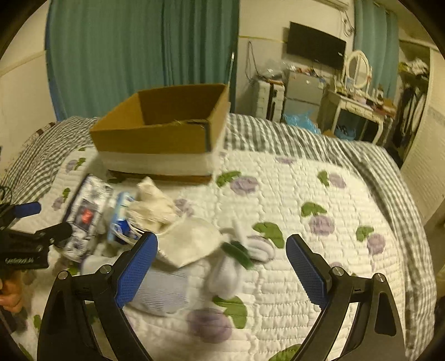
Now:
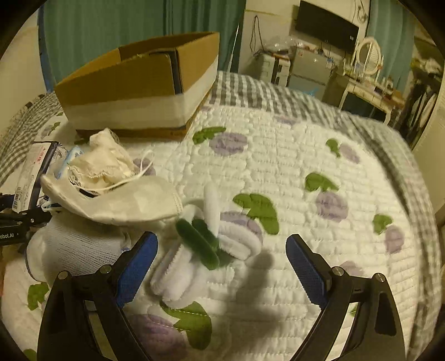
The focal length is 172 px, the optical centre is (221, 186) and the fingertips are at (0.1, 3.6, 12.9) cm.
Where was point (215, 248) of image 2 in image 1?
[248, 255]
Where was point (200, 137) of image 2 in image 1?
[221, 180]
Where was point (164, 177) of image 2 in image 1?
[201, 214]
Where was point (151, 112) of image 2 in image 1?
[185, 164]
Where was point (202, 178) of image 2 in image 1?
[229, 213]
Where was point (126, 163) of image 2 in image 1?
[171, 207]
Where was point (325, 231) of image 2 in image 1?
[317, 243]
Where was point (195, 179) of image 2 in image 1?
[224, 214]
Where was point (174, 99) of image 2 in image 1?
[205, 156]
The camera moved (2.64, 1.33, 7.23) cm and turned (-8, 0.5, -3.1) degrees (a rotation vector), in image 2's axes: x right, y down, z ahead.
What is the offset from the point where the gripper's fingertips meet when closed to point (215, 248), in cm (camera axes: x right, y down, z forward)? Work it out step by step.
In image 1: (248, 255)
Lens distortion: too large to triangulate
Depth by eye ~ 10.2 cm
Right of the camera ~ -0.4 cm
Down from the camera ~ 3.9 cm
From the fingertips = (right, down, depth) - fingertips = (-0.4, 3.9, 10.2) - (0.1, 3.6, 12.9) = (-0.5, 0.3, -2.7) cm
Between the fingers? maybe
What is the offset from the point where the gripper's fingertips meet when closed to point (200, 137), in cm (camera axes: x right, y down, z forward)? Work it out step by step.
In image 1: (221, 180)
Lens distortion: too large to triangulate
Depth by eye ~ 21.2 cm
Right of the camera ~ -2.7 cm
Down from the camera ~ -6.3 cm
From the fingertips = (right, down, depth) - fingertips = (-2.7, -6.3, 21.2) - (0.1, 3.6, 12.9) = (-2.8, -9.9, 8.3) cm
Between the fingers? no
